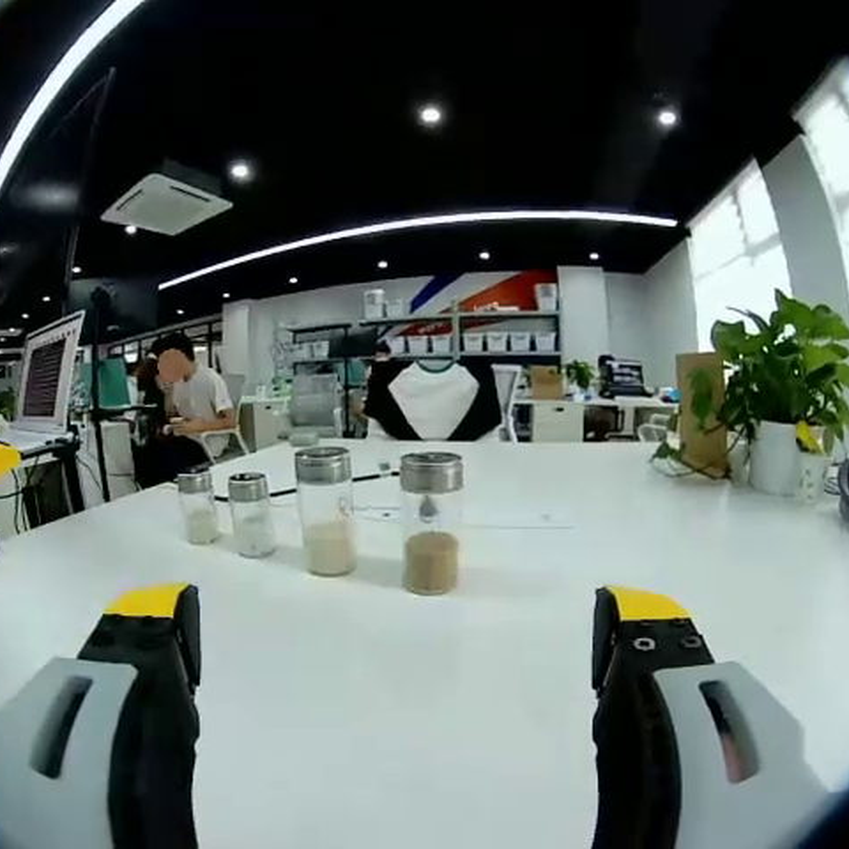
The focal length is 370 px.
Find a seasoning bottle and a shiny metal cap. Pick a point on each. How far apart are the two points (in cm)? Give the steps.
Seasoning bottle: pixel (322, 469), depth ≈ 32.7 cm
Shiny metal cap: pixel (432, 473), depth ≈ 29.6 cm
Gap across the image ≈ 9.4 cm
Depth gap = 32.7 - 29.6 = 3.1 cm
Straight-line distance = √(gap across the image² + depth gap²) = √(9.4² + 3.1²) = 9.9 cm
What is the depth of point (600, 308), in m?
4.234
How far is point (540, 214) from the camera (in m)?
2.957
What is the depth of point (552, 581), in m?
0.305
